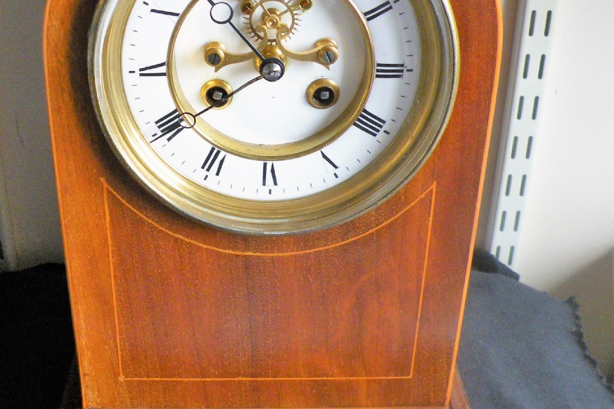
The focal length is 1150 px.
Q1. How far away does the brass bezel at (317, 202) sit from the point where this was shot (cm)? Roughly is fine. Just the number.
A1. 58

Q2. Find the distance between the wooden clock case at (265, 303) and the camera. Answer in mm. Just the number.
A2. 592

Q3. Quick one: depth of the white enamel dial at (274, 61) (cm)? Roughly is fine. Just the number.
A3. 54

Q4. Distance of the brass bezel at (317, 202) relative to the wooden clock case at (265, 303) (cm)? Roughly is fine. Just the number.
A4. 6

